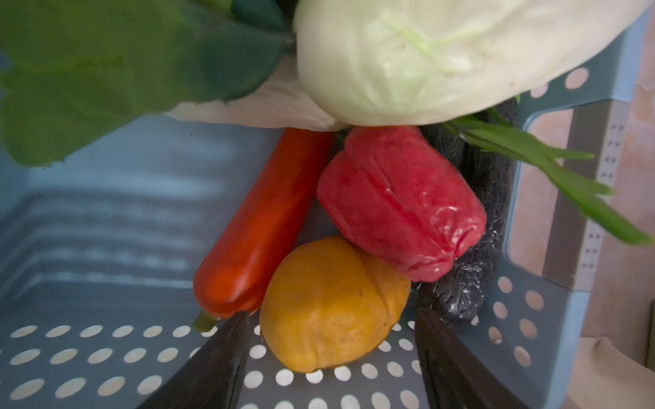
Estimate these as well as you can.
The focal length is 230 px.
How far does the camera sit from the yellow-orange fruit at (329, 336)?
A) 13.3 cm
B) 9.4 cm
B
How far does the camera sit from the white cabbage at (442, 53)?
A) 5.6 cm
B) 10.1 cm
A
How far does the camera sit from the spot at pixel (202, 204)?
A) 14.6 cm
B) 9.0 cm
A
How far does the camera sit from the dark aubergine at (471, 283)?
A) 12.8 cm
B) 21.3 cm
A
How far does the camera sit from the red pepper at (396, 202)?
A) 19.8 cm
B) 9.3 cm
B
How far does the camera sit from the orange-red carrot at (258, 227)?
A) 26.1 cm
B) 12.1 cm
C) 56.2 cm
B
